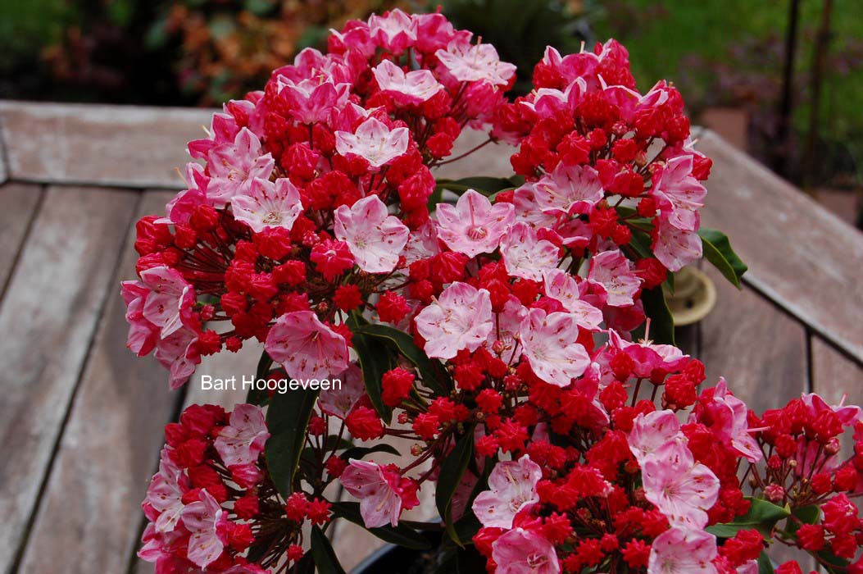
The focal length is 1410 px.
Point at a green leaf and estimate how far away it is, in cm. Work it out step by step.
Position in the image: (453, 479)
Edge pixels: (450, 537), (465, 428)
Apparent size = √((465 − 450)² + (537 − 428)²) = 110 px
True size ≈ 3.5 cm
Distance = focal length × true size / apparent size = 1410 × 3.5 / 110 = 44.9 cm
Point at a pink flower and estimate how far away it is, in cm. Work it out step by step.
Position in the image: (679, 485)
Edge pixels: (654, 456), (706, 524)
Apparent size = √((706 − 654)² + (524 − 456)²) = 86 px
True size ≈ 2.5 cm
Distance = focal length × true size / apparent size = 1410 × 2.5 / 86 = 41.0 cm
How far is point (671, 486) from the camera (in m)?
0.411
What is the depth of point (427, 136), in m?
0.496
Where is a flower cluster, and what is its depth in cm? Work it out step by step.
Position in the image: (310, 197)
Edge pixels: (158, 356), (461, 31)
Apparent size = √((461 − 158)² + (356 − 31)²) = 444 px
True size ≈ 14.3 cm
Distance = focal length × true size / apparent size = 1410 × 14.3 / 444 = 45.4 cm
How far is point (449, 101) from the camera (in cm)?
49.3
